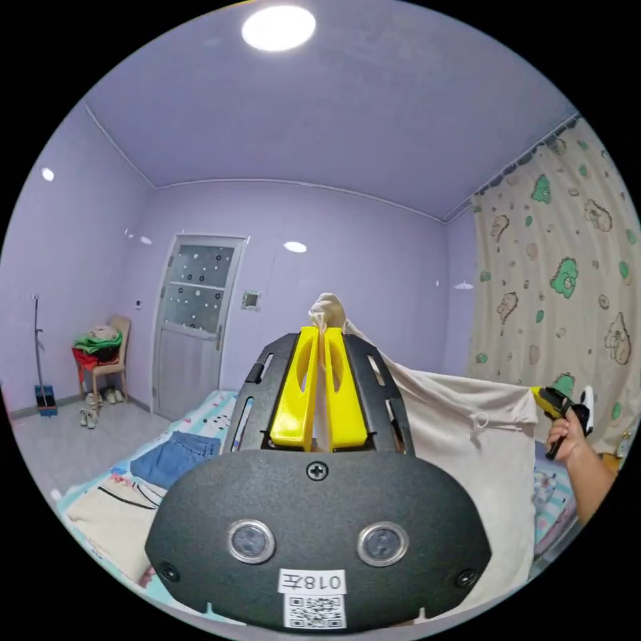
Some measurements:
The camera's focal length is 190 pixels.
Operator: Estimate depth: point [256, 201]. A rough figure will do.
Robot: 5 ft or so.
